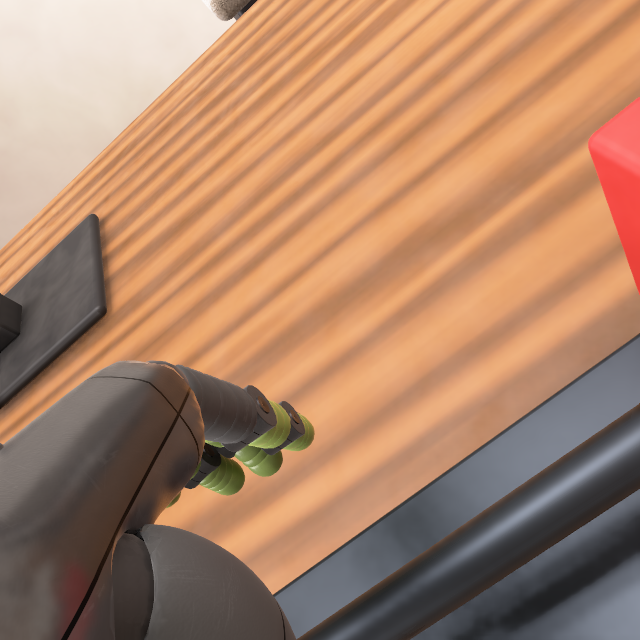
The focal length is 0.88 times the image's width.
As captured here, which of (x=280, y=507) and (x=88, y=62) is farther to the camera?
(x=88, y=62)

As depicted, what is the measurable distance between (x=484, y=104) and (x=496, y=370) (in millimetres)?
229

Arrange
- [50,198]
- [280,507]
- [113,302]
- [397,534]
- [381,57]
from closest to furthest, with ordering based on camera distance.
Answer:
[397,534]
[280,507]
[381,57]
[113,302]
[50,198]

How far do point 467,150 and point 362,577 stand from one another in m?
0.306

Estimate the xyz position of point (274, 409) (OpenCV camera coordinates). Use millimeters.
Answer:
(-15, 30, 190)

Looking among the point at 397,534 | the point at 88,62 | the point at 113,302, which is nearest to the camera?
the point at 397,534

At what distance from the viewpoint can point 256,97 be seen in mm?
678

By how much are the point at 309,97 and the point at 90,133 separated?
2.514 metres

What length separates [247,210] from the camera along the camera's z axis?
0.557 meters

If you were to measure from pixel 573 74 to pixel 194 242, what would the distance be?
0.372m

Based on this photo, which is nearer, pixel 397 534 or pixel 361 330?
pixel 397 534

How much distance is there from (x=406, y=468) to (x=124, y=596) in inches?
9.73

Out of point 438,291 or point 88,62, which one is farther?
point 88,62

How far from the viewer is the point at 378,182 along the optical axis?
46.0 centimetres

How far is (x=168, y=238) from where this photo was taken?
623 mm

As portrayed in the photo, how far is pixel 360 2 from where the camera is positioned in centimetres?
64.7

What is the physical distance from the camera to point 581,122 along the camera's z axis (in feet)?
1.214

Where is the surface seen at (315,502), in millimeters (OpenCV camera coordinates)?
(-3, 109, 339)

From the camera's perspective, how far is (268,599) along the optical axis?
0.103 metres

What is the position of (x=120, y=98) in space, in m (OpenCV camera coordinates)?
(-0.952, -1.057, 2.705)

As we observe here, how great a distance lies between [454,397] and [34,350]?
1.670 ft

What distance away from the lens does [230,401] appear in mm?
161

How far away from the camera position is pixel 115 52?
8.463 ft
